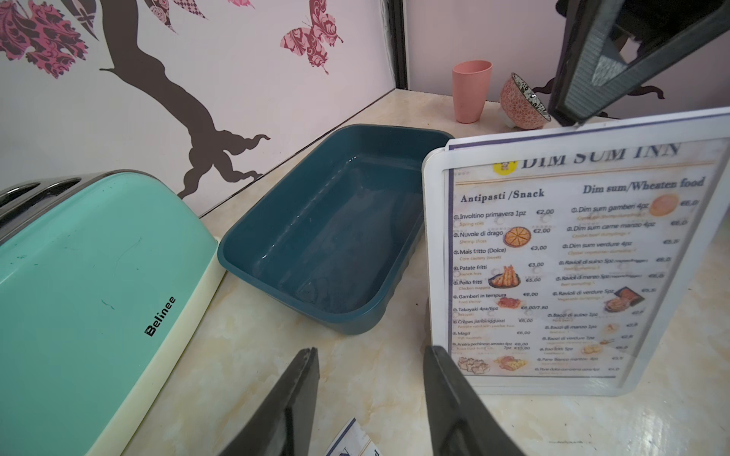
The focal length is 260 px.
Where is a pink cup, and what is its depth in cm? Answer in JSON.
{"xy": [470, 75], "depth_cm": 50.8}
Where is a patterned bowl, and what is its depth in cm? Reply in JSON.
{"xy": [523, 111], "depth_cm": 46.9}
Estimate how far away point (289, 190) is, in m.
0.436
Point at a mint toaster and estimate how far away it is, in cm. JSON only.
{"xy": [112, 271], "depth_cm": 25.4}
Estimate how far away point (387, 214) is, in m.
0.425
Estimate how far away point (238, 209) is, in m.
0.523
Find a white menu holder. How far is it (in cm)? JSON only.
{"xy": [574, 219], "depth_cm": 15.3}
